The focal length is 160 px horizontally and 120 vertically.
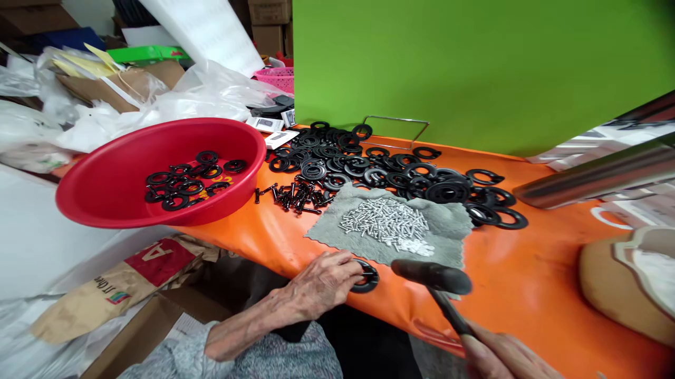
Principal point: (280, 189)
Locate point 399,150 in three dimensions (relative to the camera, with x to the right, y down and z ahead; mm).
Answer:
(320, -139, 444)

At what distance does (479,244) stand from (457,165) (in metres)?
0.247

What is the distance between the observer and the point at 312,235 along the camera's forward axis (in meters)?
0.305

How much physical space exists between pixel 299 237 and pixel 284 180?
0.612 ft

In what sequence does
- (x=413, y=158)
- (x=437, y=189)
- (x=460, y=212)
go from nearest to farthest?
(x=460, y=212) < (x=437, y=189) < (x=413, y=158)

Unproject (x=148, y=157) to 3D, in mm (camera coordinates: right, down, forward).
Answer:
(-315, -101, 392)

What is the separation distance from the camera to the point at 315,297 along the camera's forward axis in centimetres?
19.4

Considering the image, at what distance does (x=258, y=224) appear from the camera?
0.325 m

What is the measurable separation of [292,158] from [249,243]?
277 mm

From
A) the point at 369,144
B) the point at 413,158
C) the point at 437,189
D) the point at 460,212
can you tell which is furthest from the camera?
the point at 369,144

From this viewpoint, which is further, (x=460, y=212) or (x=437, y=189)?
(x=437, y=189)

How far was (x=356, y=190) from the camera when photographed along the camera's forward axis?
1.088 feet

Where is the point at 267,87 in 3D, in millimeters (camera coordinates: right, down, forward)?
(-49, -496, 602)

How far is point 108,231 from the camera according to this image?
1.891 feet

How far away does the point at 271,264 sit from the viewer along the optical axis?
0.281 meters

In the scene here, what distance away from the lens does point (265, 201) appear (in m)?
0.363

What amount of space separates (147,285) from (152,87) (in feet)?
2.569

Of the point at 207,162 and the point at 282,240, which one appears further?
the point at 207,162

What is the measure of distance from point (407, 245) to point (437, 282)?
0.498 feet

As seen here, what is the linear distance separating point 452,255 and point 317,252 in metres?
0.215

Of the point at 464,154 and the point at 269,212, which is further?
the point at 464,154

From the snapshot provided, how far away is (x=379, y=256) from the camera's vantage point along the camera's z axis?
27.3 cm

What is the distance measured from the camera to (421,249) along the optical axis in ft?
0.898
